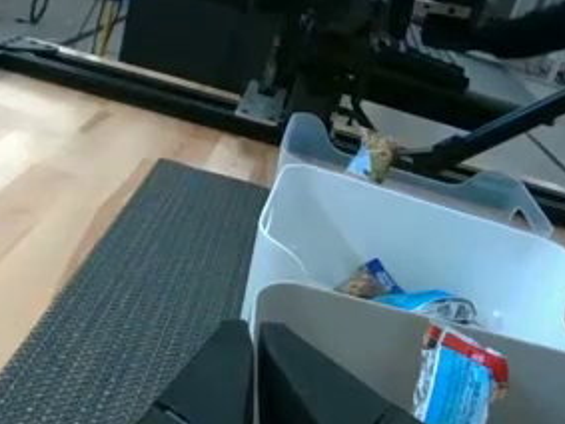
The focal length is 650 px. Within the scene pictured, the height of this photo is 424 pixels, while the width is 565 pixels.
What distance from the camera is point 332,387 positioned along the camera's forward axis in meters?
0.08

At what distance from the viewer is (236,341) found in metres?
0.10

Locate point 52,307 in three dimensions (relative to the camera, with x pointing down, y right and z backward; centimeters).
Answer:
(6.1, -14.7, -39.7)

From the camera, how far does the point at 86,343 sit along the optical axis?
0.38m

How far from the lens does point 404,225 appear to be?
485 mm

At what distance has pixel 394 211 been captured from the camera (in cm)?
48.3

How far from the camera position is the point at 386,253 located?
0.49 meters

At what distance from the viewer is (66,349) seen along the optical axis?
0.37 metres

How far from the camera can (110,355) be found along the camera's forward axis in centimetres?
37.6

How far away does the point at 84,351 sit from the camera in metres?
0.37
